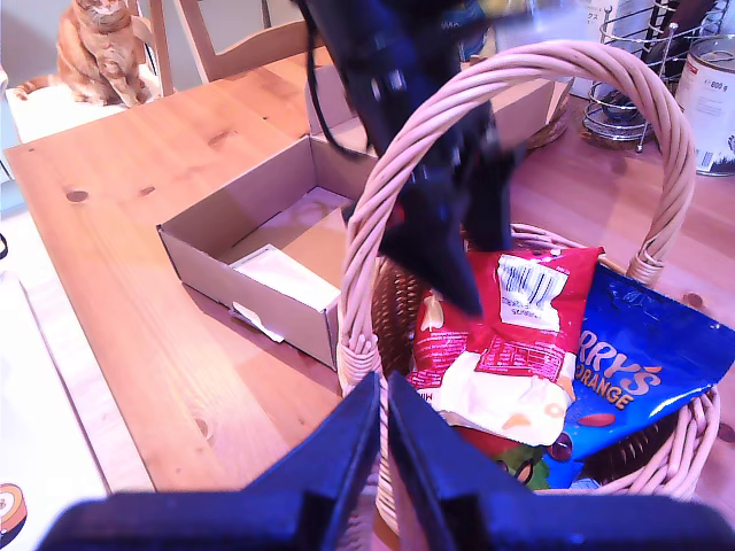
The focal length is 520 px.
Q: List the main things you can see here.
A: Wicker basket, snack bags, cardboard box, cat, wooden table, chairs, tin, robot grippers
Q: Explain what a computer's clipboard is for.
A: It temporarily holds text, images or files you copy or cut so you can paste them elsewhere.
Q: What is the distance between the camera and the cardboard box located at (260, 246) in mm? Reply in plain English.
A: Approximately 543 mm.
Q: The point located at (137, 230) — depth in mm? Reply in plain English.
A: Roughly 586 mm.
Q: distance the surface at (37, 195) and the point located at (137, 230)
(Unit: mm) Reply in plain English.
A: 177 mm or so.
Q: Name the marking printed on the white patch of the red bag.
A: A barcode
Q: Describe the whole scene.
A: A wicker basket holding colourful snack bags sits on a wooden table, with an open cardboard box beside it. A dark robotic gripper reaches over the basket, and another gripper's fingers show at the bottom edge. An orange cat sits in the background near wooden chairs.
